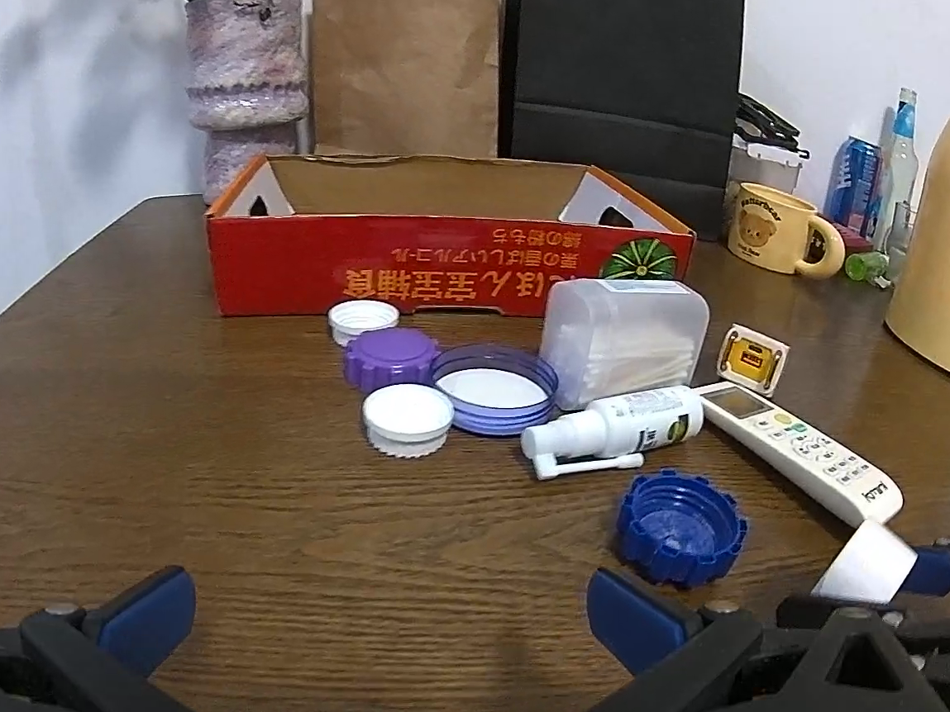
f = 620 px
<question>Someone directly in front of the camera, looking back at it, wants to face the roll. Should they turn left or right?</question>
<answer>left</answer>
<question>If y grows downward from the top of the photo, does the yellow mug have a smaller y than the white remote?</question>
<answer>yes</answer>
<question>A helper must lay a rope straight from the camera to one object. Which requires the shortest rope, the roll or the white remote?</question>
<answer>the roll</answer>
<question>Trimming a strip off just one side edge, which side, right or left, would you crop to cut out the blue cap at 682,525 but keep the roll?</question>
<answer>left</answer>
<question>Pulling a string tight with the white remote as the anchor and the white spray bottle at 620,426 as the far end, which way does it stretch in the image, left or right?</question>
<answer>left</answer>
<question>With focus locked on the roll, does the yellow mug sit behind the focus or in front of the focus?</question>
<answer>behind the focus</answer>
